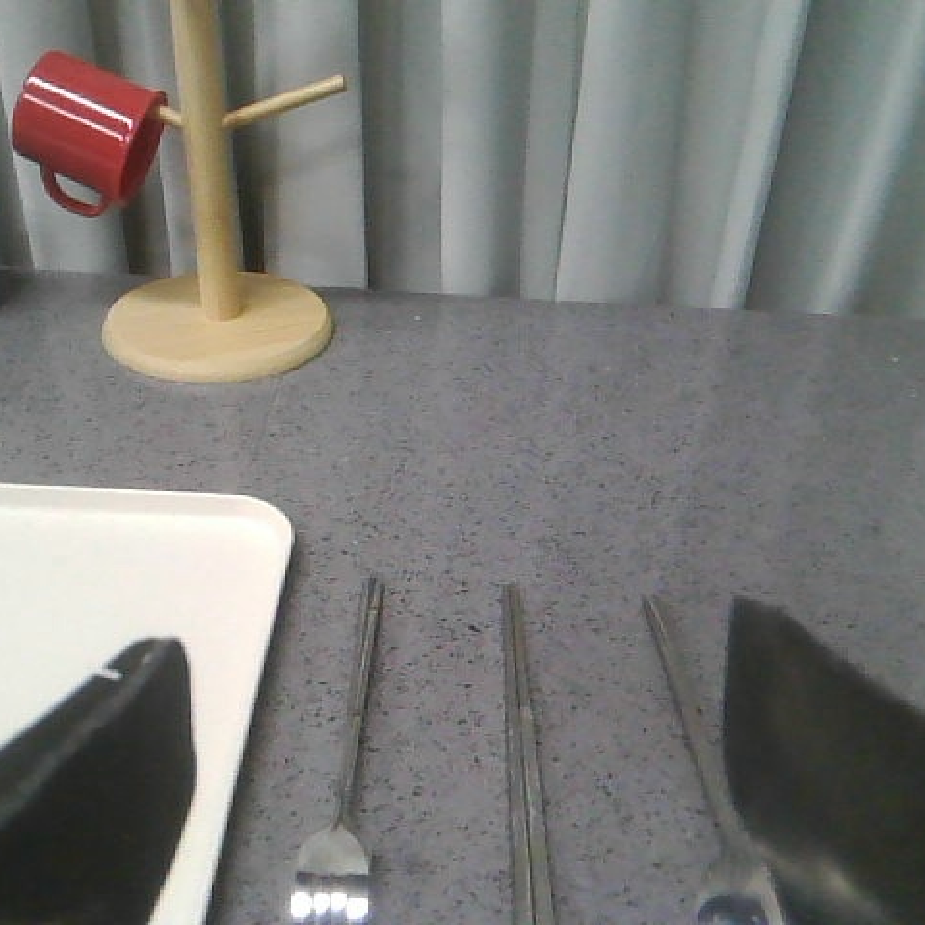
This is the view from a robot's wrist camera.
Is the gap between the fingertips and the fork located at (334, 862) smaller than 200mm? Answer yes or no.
no
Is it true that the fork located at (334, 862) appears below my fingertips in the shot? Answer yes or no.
yes
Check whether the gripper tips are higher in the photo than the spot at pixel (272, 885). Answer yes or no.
yes
